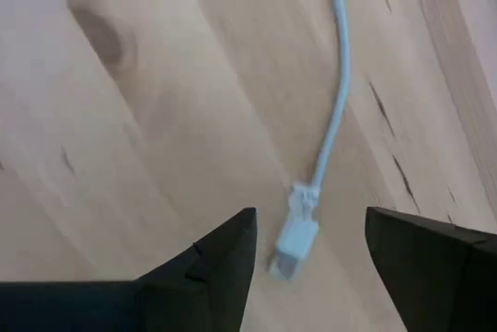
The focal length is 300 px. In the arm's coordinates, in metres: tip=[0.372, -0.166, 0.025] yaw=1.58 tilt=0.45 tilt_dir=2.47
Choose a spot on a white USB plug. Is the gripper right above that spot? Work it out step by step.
White USB plug: at (292, 242)
Spot straight below the gripper: (289, 208)
Gap right in the picture ≈ 0.001 m
Gap up in the picture ≈ -0.016 m
Picture right, in the arm's axes = (cos(yaw), sin(yaw)) = (cos(1.58), sin(1.58)) = (-0.009, 1.000)
Picture up, in the arm's axes = (-sin(yaw), cos(yaw)) = (-1.000, -0.009)
Move = gap right × picture right + gap up × picture up = 0.001 × (-0.009, 1.000) + (-0.016) × (-1.000, -0.009) = (0.016, 0.001) m
New position = tip + move = (0.372, -0.166) + (0.016, 0.001) = (0.388, -0.165) m
Length of the move = √(0.016² + 0.001²) = 0.016 m
Lined up (within 0.02 m)? 0.016 < 0.02, so yes
